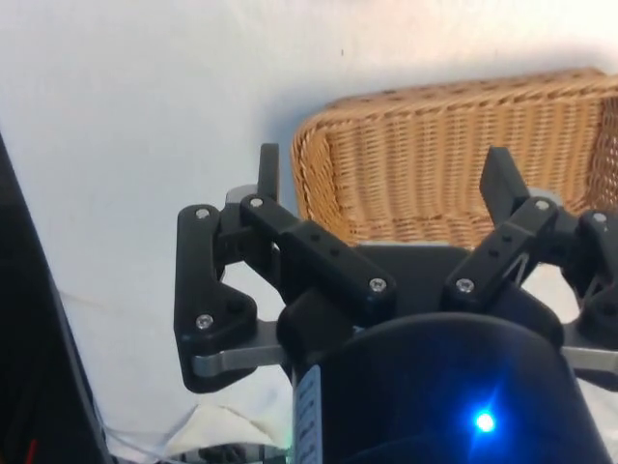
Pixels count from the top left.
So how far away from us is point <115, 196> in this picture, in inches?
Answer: 22.3 in
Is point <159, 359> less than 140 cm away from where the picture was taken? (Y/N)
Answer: Y
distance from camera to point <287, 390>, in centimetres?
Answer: 78.9 cm
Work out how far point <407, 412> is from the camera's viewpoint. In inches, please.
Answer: 4.1 in
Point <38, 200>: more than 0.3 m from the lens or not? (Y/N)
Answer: Y
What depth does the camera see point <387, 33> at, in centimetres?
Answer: 46.3 cm
